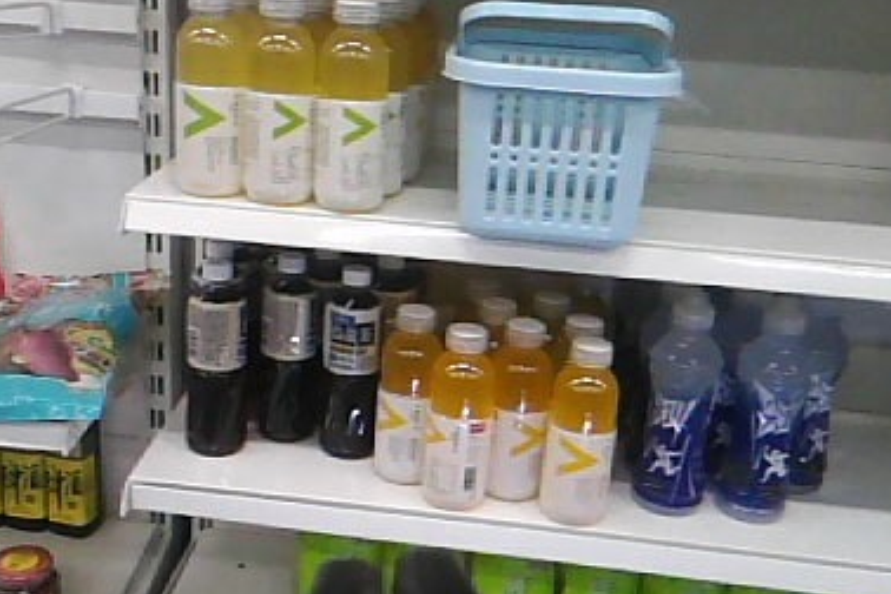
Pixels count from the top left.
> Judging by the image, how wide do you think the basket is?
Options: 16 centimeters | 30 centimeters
16 centimeters
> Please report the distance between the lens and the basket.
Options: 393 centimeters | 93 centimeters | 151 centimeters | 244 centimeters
93 centimeters
